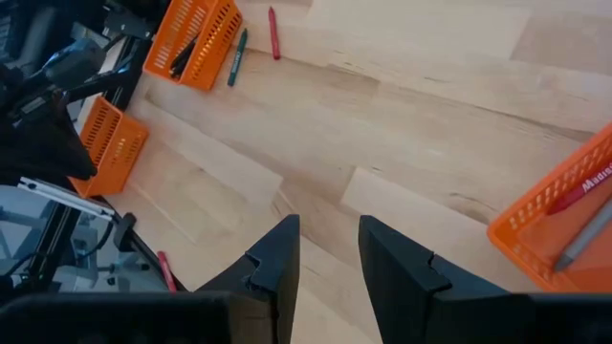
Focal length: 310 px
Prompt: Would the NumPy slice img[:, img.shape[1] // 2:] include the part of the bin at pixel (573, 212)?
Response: Yes

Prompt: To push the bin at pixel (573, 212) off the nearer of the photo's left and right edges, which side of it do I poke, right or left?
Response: Left

